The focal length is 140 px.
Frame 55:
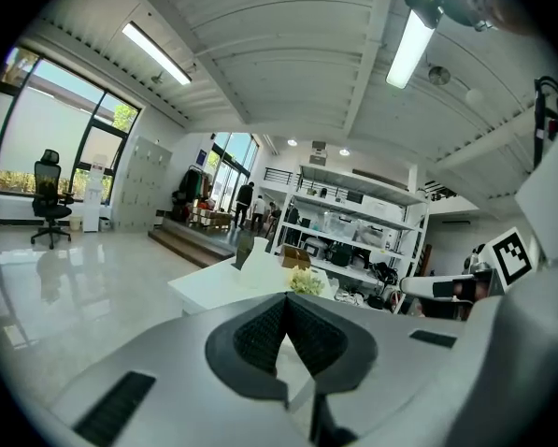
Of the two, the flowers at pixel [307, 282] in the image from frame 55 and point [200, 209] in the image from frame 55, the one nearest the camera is the flowers at pixel [307, 282] in the image from frame 55.
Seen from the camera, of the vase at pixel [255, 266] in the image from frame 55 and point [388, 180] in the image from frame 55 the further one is point [388, 180] in the image from frame 55.
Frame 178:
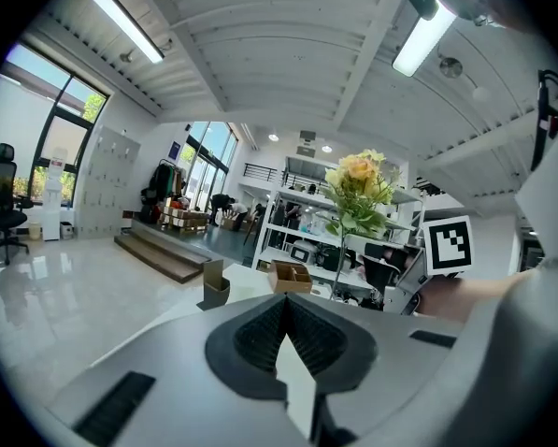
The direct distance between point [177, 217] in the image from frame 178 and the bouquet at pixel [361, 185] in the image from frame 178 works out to 11 feet.
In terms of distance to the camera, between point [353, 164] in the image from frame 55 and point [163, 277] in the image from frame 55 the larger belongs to point [353, 164] in the image from frame 55.
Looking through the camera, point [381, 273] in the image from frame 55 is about 5 feet away.
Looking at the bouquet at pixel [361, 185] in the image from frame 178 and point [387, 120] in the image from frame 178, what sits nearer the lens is the bouquet at pixel [361, 185] in the image from frame 178.
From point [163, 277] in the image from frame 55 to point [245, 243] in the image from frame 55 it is 5 feet.
